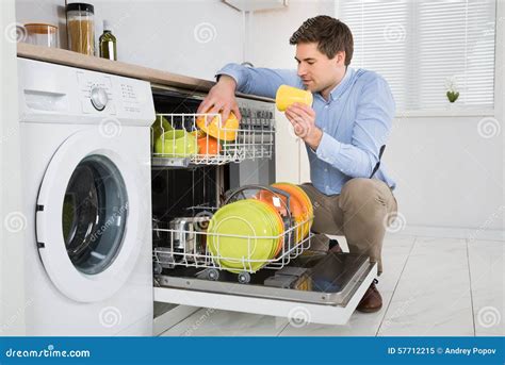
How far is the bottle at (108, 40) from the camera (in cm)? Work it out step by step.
Edges: (107, 20), (107, 59)
Actual size ≈ 14.8 cm
Size in the image = 59 - 20 = 39 px
Focal length ≈ 550 px
Distance = focal length * actual size / size in the image = 550 * 14.8 / 39 = 208.7 cm
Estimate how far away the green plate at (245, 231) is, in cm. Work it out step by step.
Edges: (206, 235), (283, 235)
Actual size ≈ 21.8 cm
Size in the image = 283 - 206 = 77 px
Distance = focal length * actual size / size in the image = 550 * 21.8 / 77 = 155.7 cm
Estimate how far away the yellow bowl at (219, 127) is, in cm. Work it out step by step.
Edges: (196, 125), (239, 122)
Actual size ≈ 12.9 cm
Size in the image = sqrt((239 - 196)^2 + (125 - 122)^2) = 43 px
Distance = focal length * actual size / size in the image = 550 * 12.9 / 43 = 165.0 cm
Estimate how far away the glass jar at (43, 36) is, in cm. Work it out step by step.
Edges: (25, 35), (58, 35)
Actual size ≈ 10.2 cm
Size in the image = 58 - 25 = 33 px
Distance = focal length * actual size / size in the image = 550 * 10.2 / 33 = 170.0 cm
